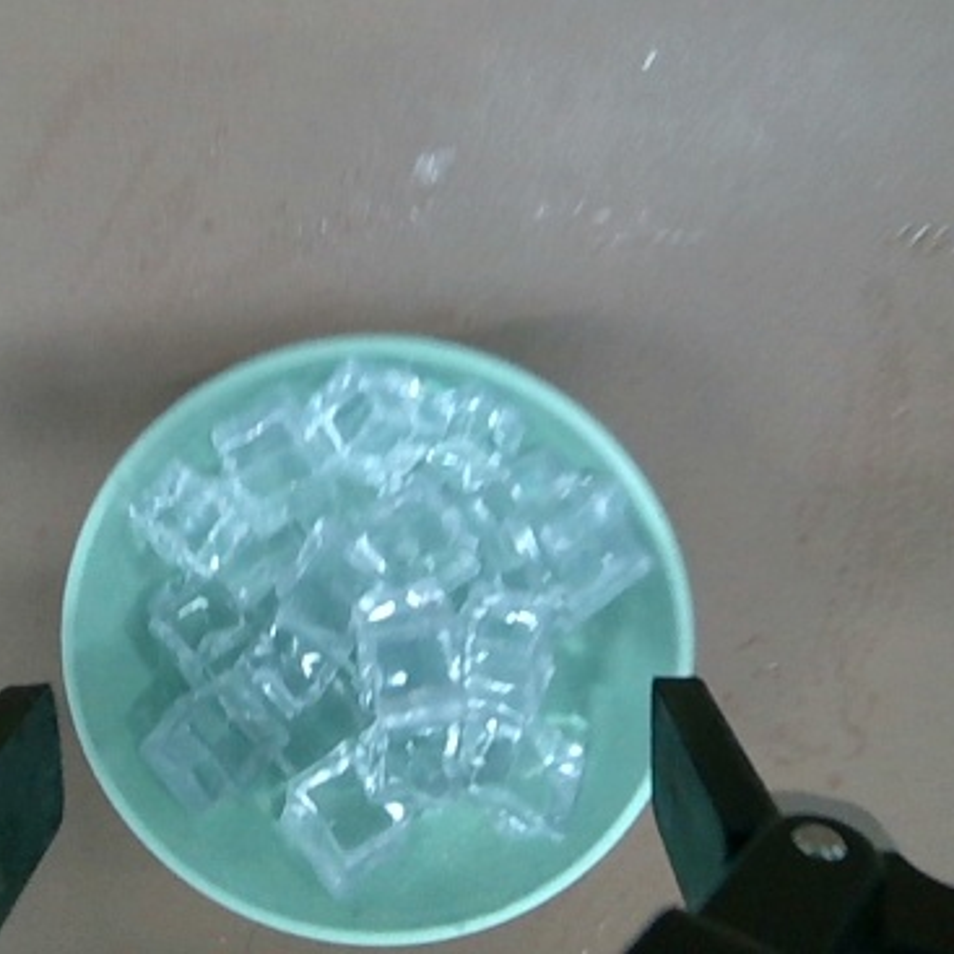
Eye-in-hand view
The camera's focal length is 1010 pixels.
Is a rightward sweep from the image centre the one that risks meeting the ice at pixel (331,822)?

no

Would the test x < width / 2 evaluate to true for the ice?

yes

